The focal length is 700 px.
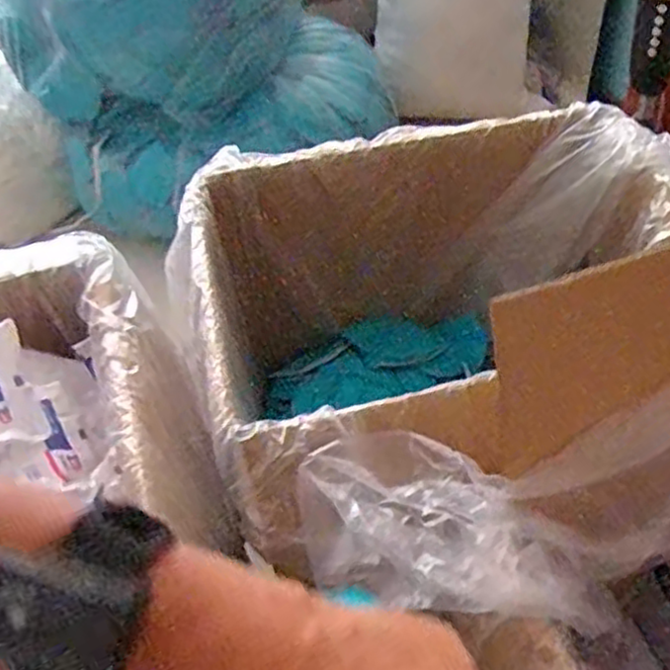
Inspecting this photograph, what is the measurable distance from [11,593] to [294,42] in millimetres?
1577

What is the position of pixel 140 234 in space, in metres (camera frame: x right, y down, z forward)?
(-0.459, -0.245, 1.743)

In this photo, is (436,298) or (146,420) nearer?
(146,420)

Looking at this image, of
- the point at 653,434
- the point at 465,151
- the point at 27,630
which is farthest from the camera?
the point at 465,151

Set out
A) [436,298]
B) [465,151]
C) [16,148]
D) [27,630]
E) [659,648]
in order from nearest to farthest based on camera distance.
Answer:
1. [27,630]
2. [659,648]
3. [465,151]
4. [436,298]
5. [16,148]

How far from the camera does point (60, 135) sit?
1655mm

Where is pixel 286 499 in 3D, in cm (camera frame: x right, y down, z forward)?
(-3.9, 14.1, 61.8)

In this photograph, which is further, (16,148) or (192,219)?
(16,148)

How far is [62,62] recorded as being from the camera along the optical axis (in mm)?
1502

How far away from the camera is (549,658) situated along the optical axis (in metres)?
0.477

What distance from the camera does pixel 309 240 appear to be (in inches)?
39.79

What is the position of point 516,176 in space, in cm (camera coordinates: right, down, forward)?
(26.2, -22.9, 97.5)

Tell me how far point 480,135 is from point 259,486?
0.576 meters

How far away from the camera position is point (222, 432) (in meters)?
0.630

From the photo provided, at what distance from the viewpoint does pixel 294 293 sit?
1050 mm

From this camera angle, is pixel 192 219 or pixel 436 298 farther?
pixel 436 298

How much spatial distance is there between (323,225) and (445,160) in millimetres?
194

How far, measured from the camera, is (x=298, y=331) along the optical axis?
1.076m

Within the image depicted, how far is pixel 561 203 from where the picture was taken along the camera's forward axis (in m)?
0.936

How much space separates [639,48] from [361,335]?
616mm

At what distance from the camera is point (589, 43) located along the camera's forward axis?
2.064 metres

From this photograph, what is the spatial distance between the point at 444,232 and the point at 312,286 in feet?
0.695

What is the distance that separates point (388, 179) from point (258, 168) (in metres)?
0.179
